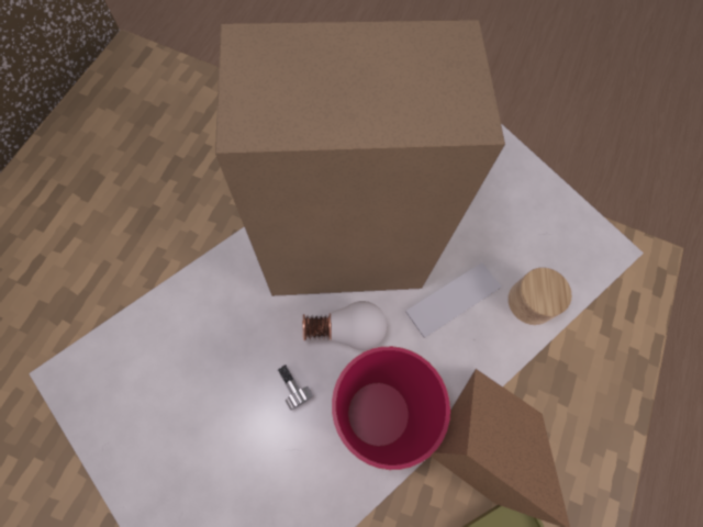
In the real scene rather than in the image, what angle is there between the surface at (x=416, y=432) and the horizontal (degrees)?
82

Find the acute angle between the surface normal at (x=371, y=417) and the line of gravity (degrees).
0

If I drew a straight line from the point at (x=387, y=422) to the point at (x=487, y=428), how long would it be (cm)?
10.9

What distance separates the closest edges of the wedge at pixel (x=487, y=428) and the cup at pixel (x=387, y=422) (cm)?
1.0

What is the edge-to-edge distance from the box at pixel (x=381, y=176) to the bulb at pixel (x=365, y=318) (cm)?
1.7

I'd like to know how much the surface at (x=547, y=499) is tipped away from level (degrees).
57

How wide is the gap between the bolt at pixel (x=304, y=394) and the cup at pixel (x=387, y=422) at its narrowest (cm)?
2.9

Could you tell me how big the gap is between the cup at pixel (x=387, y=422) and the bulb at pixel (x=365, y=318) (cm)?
2.3

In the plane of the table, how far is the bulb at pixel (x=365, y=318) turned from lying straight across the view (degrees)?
3

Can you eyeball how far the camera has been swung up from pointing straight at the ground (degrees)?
21

